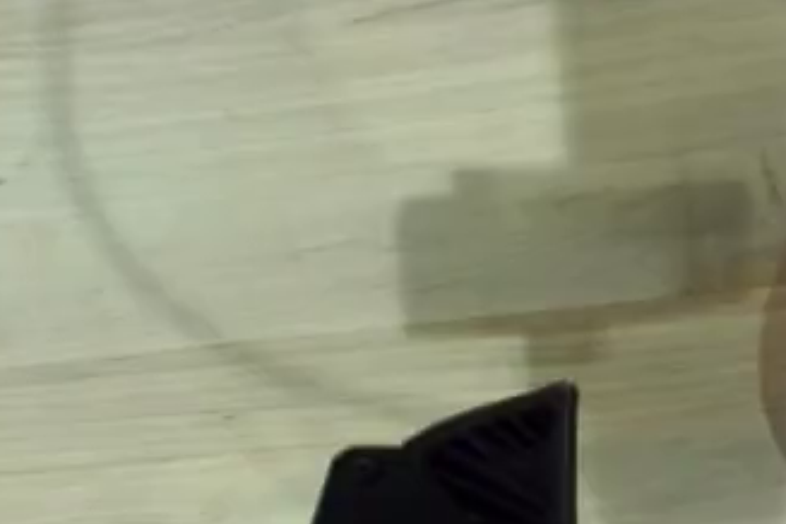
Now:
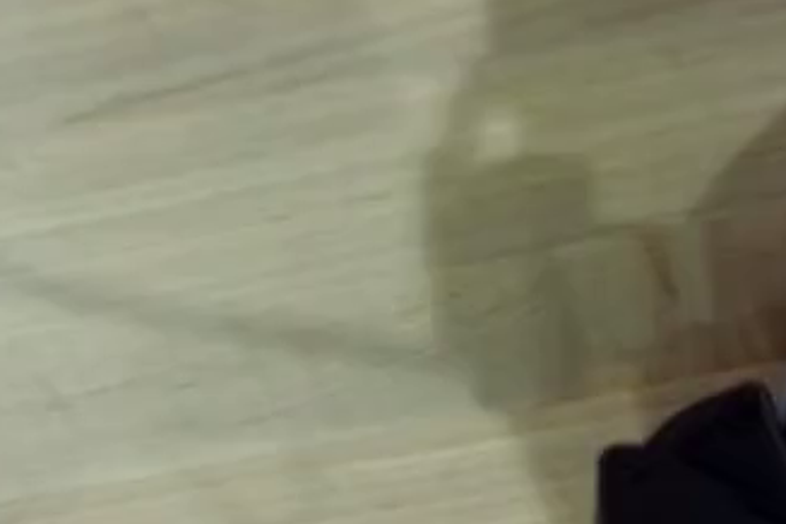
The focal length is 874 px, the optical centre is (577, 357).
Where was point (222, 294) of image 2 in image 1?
[431, 172]
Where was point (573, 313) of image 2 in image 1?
[695, 215]
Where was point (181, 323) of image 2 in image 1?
[397, 193]
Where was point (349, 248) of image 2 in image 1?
[531, 141]
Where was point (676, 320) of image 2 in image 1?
[778, 230]
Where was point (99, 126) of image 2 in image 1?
[372, 27]
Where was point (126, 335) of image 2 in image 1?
[355, 200]
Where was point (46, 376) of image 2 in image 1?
[290, 230]
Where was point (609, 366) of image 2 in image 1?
[720, 267]
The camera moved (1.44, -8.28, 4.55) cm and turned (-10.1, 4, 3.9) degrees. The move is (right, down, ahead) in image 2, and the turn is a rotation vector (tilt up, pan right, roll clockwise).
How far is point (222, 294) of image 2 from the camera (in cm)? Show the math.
Match in image 1: (431, 172)
Lens distortion: small
With the camera's turn undone = (431, 172) rotated by (10.1, -4, -3.9) degrees = (339, 12)
Shift in y = 12 − 294 = -282 px
Pixels from centre = 12 − 357 = -345 px
Depth = (focal length × move down − pixels from centre × move ahead) ÷ shift = (874 × (-8.28) − (-345) × 4.55) ÷ (-282) = (-7236.72 − (-1569.75)) ÷ (-282) = -5666.97 ÷ (-282) = 20.1 cm
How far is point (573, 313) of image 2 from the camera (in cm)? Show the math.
Match in image 1: (695, 215)
Lens distortion: small
With the camera's turn undone = (695, 215) rotated by (10.1, -4, -3.9) degrees = (622, 46)
Shift in y = 46 − 313 = -267 px
Pixels from centre = 46 − 357 = -311 px
Depth = (focal length × move down − pixels from centre × move ahead) ÷ shift = (874 × (-8.28) − (-311) × 4.55) ÷ (-267) = (-7236.72 − (-1415.05)) ÷ (-267) = -5821.67 ÷ (-267) = 21.8 cm
